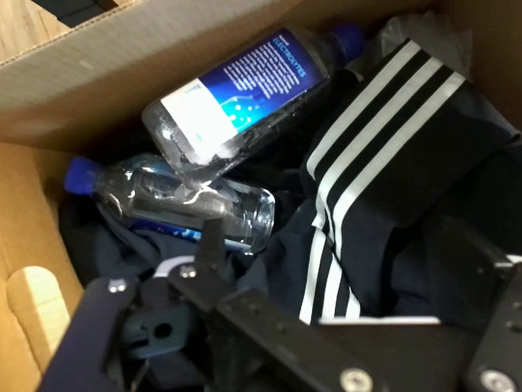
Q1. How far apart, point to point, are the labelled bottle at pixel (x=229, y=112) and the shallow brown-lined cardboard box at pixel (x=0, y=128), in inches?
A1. 6.6 inches.

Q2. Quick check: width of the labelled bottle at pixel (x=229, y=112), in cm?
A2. 6.3 centimeters.

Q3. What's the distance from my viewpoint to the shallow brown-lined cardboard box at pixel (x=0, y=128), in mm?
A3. 286 millimeters.

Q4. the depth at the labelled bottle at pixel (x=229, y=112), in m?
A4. 0.265 meters.

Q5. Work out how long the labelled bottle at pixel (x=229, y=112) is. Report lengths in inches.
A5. 6.9 inches.

